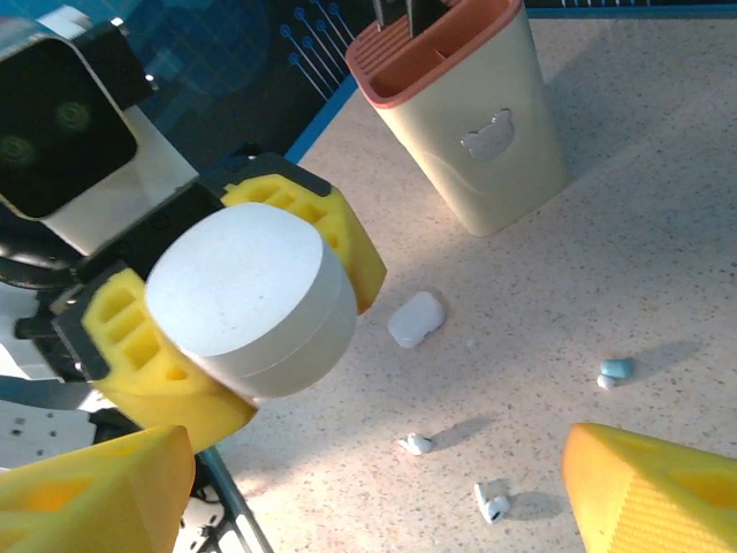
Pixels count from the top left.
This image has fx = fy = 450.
In this picture, how far from the camera is the smooth charging case @ [249, 300]? No need to be exact.
10 cm
in gripper frame, up/down to the smooth charging case @ [249, 300]? No need to be exact.
up 3 cm
The smooth charging case @ [249, 300] on the left side of the tool? Write 1 for yes and 0 for no.
1
